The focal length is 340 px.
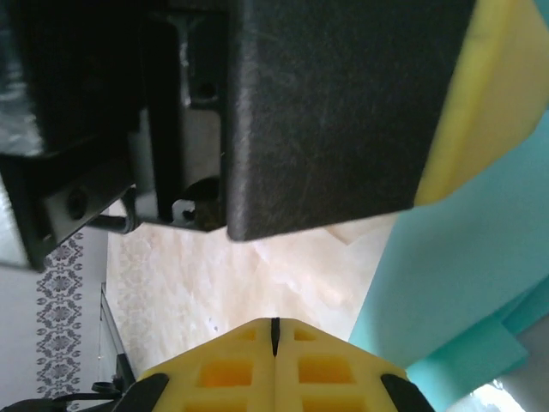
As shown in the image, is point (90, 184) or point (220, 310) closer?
point (90, 184)

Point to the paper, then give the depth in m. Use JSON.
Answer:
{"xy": [455, 275], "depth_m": 0.095}

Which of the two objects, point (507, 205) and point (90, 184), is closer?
point (90, 184)

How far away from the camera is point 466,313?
0.092 metres

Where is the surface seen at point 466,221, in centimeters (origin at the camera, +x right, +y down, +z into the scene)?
(5.3, 0.3, 9.3)

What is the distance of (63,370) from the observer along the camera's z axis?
642 mm

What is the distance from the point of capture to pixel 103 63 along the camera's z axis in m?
0.052

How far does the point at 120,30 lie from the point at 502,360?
0.110 meters

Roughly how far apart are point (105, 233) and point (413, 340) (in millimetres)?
634

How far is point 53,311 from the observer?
0.607 metres

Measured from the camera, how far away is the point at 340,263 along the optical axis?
0.132 m

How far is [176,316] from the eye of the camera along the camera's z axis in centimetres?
29.1

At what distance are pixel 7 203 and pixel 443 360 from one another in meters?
0.109

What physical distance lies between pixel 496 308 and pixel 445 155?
0.055 metres

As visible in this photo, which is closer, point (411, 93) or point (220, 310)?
point (411, 93)

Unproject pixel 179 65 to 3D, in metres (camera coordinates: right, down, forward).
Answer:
(-0.017, -0.026, 0.060)

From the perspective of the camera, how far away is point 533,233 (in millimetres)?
80

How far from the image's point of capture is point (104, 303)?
62.5cm
